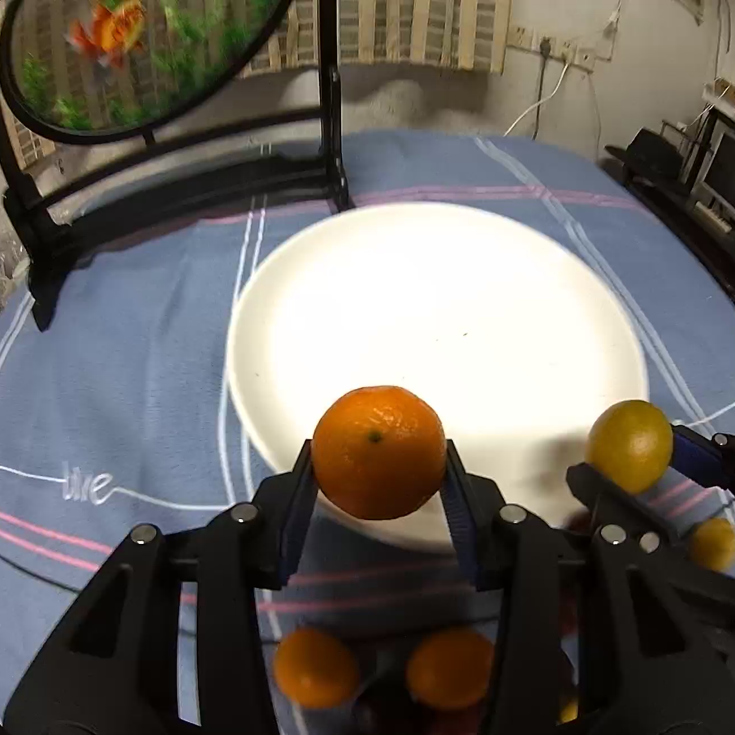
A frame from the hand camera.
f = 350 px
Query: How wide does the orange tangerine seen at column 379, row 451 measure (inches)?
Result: 1.6 inches
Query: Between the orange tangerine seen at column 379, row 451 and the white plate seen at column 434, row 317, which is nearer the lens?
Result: Going with the orange tangerine.
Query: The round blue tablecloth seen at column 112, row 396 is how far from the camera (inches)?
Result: Maybe 7.4 inches.
